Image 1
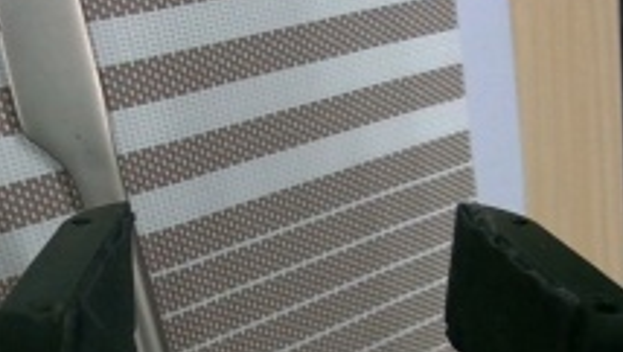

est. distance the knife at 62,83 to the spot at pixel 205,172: 45 millimetres.
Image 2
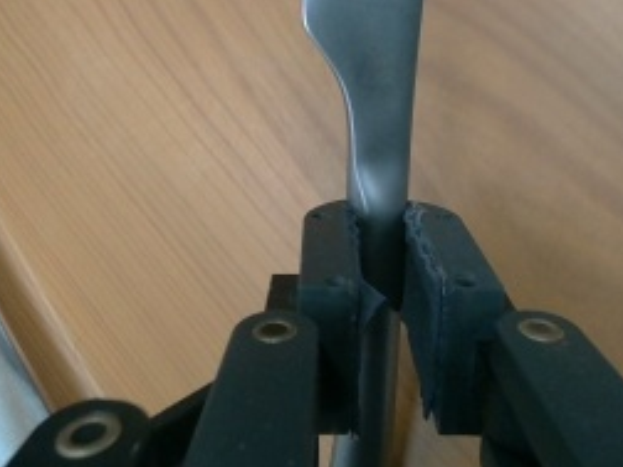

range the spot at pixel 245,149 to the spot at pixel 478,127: 67 millimetres.
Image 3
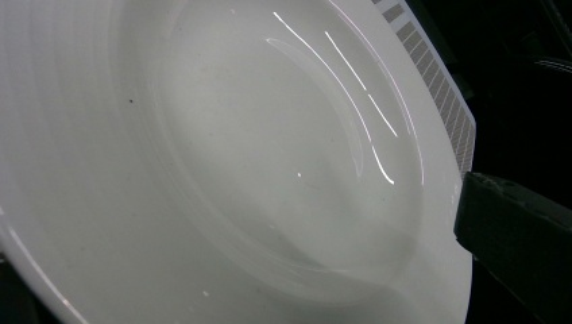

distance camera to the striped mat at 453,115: 315 millimetres.
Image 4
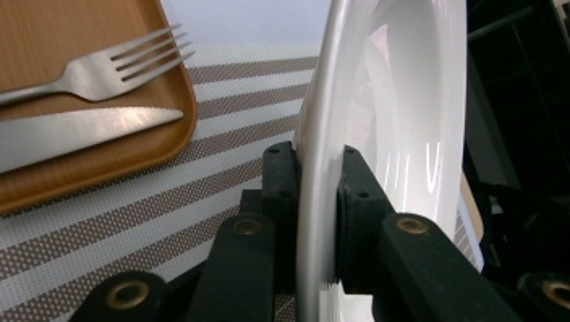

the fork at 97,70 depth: 171 millimetres.
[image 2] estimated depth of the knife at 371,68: 78 millimetres.
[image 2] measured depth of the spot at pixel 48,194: 192 millimetres.
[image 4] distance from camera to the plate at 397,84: 180 millimetres.
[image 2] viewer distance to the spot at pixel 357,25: 75 millimetres.
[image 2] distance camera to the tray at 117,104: 180 millimetres.
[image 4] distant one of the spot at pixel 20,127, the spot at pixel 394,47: The spot at pixel 394,47.
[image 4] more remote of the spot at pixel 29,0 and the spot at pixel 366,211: The spot at pixel 29,0.
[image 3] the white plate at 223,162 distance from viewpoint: 115 millimetres.
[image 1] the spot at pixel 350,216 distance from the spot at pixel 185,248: 56 millimetres.
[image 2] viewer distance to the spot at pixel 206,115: 164 millimetres.
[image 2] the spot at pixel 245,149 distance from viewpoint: 158 millimetres.
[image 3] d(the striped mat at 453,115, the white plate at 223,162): 291 millimetres.
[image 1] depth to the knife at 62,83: 150 millimetres.
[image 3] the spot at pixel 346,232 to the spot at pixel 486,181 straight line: 64 millimetres.
